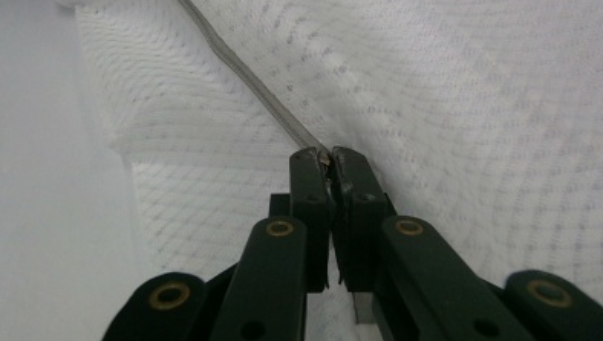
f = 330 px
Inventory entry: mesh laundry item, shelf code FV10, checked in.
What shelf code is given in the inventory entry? The shelf code is FV10.
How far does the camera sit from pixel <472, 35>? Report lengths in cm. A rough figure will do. Approx. 13 cm.
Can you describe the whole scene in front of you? White mesh fabric with some folds covers most of the view, lying on a plain pale surface. A grey strip that looks like a zipper runs across it towards my gripper. My black gripper fingers, which have brass-coloured rings at their joints, reach in from the bottom.
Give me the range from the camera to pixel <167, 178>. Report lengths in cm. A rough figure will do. Approx. 14 cm.
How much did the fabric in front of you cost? I can't tell what the fabric cost from this photo.
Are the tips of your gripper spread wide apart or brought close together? Close together
